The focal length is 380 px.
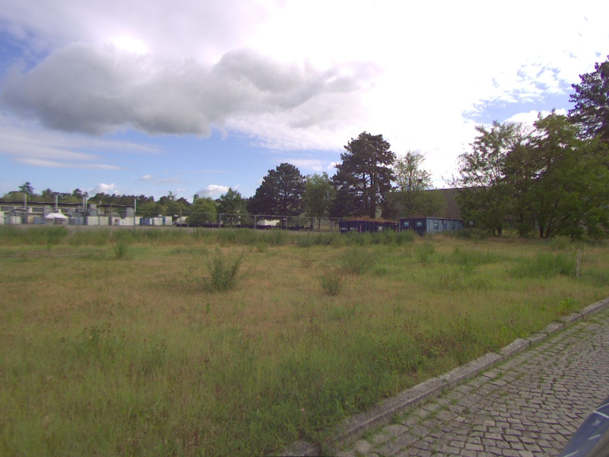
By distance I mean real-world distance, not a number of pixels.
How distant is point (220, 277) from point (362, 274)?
4040 millimetres

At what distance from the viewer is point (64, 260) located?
40.5ft

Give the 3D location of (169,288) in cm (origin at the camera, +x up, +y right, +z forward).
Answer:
(-125, -293, 818)

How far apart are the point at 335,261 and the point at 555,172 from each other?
2296cm

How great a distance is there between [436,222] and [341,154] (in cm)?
4174

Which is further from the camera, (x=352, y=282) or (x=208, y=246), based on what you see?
(x=208, y=246)

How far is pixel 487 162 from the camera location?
105 ft

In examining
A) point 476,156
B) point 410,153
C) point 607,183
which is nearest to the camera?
point 607,183

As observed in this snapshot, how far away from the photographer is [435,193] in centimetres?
6888

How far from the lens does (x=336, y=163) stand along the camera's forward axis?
235 ft

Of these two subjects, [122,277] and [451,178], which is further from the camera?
[451,178]

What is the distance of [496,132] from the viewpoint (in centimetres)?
3164

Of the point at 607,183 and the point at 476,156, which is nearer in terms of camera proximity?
the point at 607,183

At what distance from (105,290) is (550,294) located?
28.6ft

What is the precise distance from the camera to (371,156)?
71.2m

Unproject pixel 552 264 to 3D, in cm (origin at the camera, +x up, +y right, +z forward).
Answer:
(-97, 696, 1067)

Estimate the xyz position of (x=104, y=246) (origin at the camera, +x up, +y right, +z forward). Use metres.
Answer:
(-0.85, -9.72, 18.28)

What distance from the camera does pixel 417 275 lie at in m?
9.94

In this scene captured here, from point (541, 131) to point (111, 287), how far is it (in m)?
35.7

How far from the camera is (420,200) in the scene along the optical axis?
69777 mm

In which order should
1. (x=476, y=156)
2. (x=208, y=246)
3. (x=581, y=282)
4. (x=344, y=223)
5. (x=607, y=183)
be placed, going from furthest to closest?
(x=344, y=223) → (x=476, y=156) → (x=607, y=183) → (x=208, y=246) → (x=581, y=282)

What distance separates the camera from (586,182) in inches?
1139

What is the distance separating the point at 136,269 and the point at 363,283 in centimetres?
676
